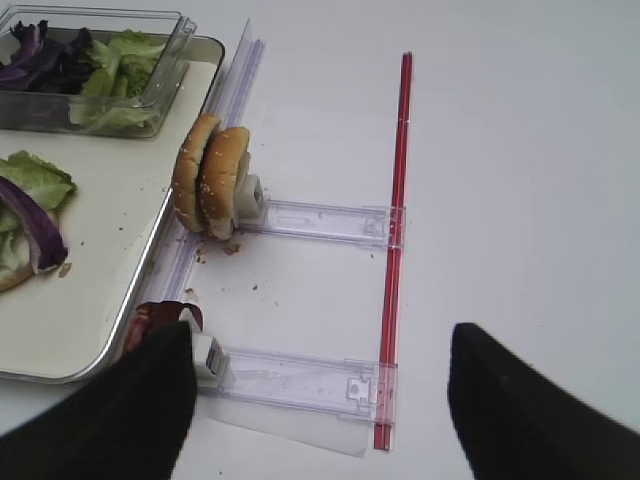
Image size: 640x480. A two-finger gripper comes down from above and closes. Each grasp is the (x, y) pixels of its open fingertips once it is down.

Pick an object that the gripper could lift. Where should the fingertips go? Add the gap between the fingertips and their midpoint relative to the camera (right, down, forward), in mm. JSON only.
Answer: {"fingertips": [[172, 154], [272, 184]], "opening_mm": 82, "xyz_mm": [-74, -40, 357]}

